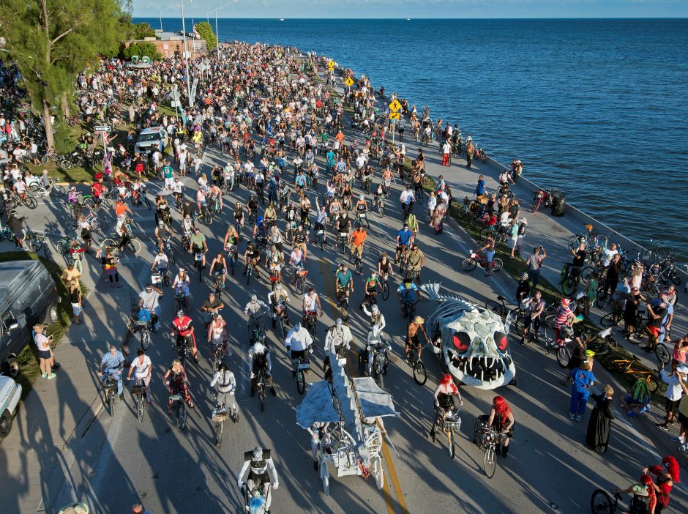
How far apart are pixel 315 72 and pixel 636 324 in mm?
69794

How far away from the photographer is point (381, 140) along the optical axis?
118 feet

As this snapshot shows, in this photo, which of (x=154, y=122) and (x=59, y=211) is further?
(x=154, y=122)

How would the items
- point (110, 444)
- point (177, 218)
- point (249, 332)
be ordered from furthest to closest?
point (177, 218), point (249, 332), point (110, 444)

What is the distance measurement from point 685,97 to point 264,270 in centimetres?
8025

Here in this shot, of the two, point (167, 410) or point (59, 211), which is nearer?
point (167, 410)

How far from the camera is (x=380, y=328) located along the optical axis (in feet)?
44.5

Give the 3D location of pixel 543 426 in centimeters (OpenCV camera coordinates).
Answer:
(421, 358, 1198)

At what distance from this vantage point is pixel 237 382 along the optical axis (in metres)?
13.3

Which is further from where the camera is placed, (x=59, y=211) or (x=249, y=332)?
(x=59, y=211)

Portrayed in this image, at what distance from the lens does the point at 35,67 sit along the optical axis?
3200 centimetres

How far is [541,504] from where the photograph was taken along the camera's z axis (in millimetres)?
10023

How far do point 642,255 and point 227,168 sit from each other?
18094 millimetres

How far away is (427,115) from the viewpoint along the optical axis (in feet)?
148

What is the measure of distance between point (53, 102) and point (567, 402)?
3240 centimetres

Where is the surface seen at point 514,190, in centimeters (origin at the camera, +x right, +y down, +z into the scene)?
(906, -355, 3008)

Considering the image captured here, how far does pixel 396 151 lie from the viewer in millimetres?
32062

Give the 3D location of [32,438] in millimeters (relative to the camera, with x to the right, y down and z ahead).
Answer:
(-6268, 3660, 11422)

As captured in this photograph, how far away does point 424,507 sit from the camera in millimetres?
9875

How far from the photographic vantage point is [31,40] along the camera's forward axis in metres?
31.3

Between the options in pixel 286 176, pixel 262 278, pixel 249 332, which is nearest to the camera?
pixel 249 332

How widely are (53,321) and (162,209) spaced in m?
6.38

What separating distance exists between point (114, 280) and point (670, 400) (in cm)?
1583
